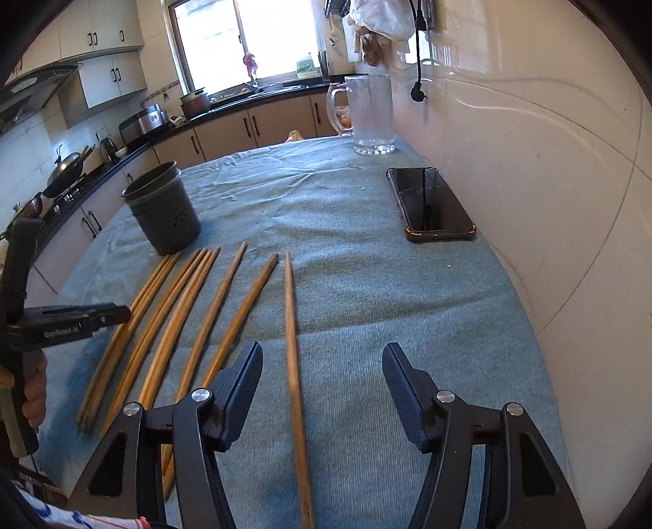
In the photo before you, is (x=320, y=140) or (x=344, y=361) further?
(x=320, y=140)

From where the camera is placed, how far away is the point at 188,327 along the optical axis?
0.199m

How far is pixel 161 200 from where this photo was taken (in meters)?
0.231

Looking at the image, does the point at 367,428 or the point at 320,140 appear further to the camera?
the point at 320,140

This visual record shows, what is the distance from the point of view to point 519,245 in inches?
11.40

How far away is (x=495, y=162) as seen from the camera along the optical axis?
11.90 inches

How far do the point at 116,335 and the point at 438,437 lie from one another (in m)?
0.287

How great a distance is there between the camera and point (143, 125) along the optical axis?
3.557 ft

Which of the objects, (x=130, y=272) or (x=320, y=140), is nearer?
(x=130, y=272)

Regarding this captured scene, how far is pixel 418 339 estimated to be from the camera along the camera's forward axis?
0.164 m

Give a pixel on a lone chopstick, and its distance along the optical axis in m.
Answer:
(293,357), 0.165 m

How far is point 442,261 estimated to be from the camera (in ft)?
0.687

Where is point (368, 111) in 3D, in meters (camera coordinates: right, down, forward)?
(0.080, -0.289, 0.349)

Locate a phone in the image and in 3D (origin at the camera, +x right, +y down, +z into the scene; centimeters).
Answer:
[432, 203], at (12.7, -9.0, 25.8)

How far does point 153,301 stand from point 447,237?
317 millimetres

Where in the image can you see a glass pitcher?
(371, 113)

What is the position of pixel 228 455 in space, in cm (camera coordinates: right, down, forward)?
(-5.9, 11.2, 12.4)

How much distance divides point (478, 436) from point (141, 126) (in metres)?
1.919

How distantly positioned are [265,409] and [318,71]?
80.21 inches

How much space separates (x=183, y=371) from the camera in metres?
0.164
